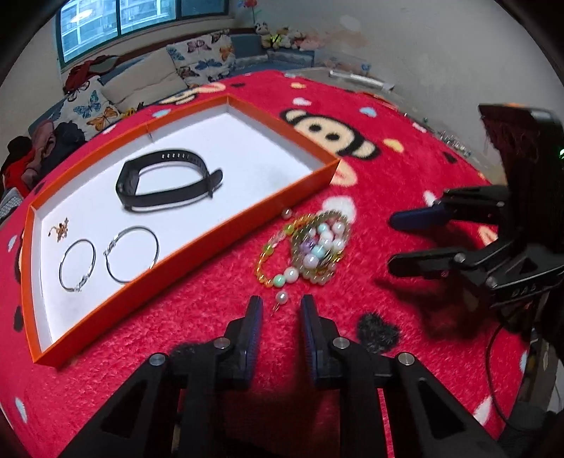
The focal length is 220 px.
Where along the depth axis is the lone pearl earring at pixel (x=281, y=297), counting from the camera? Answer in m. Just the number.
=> 0.132
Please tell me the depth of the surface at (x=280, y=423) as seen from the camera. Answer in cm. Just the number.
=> 9.1
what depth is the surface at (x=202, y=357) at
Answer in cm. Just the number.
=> 7.1
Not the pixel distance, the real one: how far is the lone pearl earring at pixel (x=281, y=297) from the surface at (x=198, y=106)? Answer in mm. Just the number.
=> 249
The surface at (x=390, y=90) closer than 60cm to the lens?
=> no
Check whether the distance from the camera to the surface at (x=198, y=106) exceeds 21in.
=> no
